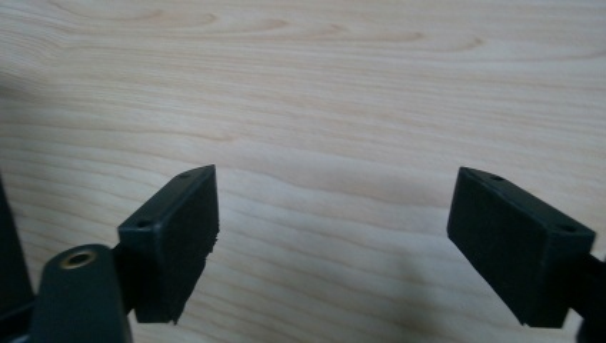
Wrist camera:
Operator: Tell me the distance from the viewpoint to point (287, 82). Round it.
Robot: Depth: 7 in.
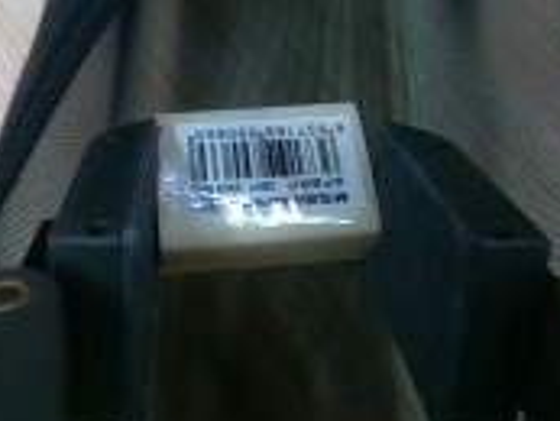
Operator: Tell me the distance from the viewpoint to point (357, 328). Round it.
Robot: Depth: 6 in.
